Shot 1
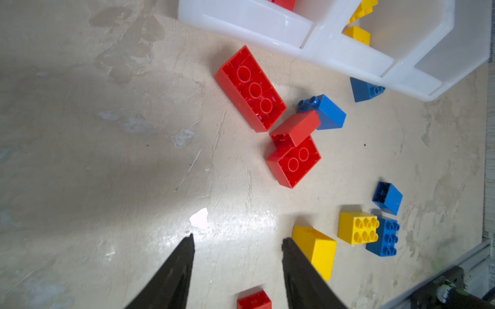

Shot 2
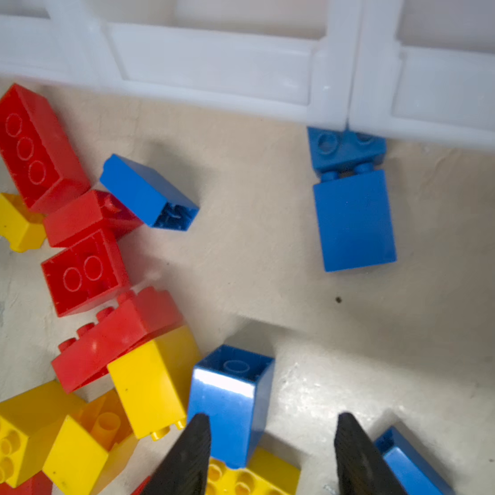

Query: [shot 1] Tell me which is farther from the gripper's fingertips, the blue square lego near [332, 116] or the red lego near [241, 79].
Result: The blue square lego
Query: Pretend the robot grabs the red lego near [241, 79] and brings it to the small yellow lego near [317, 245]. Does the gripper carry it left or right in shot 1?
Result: Right
